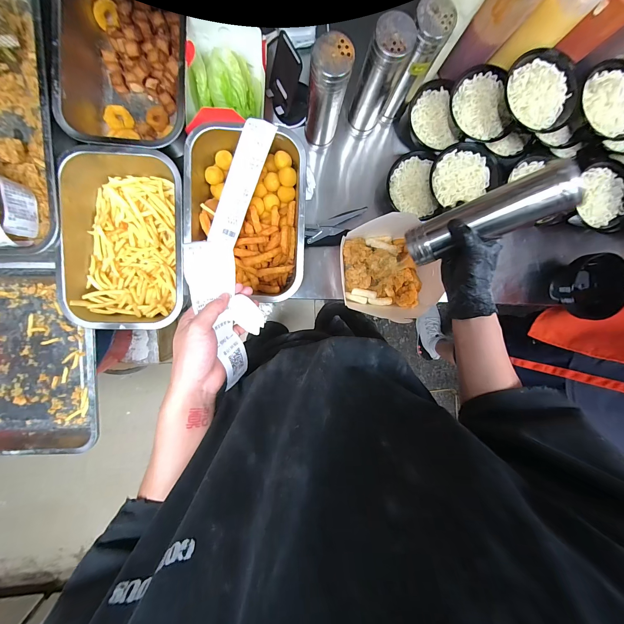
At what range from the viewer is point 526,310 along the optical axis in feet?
2.98

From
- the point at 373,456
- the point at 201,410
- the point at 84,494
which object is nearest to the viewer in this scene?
the point at 373,456

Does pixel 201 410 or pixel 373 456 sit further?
pixel 201 410

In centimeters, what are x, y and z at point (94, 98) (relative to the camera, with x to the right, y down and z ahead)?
(-42.4, -41.7, 54.5)

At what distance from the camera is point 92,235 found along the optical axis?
54.2 cm

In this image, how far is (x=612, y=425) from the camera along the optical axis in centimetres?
59.9

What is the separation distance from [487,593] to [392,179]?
2.024 ft

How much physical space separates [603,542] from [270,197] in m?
0.60

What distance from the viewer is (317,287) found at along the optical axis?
627mm

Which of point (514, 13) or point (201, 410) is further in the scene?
point (514, 13)

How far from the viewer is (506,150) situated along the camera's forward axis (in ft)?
1.99

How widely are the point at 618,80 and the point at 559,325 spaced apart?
52.2 centimetres

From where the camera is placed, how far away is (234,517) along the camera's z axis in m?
0.21

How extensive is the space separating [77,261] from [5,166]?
0.832ft

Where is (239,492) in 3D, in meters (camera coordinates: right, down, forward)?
(-0.059, 0.147, 0.227)

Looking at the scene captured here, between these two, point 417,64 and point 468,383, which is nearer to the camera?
point 468,383

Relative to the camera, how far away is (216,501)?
22.4 cm

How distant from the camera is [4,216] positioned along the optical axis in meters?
0.50

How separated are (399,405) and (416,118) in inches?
23.08

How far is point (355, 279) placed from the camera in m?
0.59

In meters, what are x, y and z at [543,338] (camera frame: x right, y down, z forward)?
(0.618, 0.070, 0.743)

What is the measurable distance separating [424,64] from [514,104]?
0.600ft

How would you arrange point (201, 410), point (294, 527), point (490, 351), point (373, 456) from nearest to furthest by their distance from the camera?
1. point (294, 527)
2. point (373, 456)
3. point (201, 410)
4. point (490, 351)
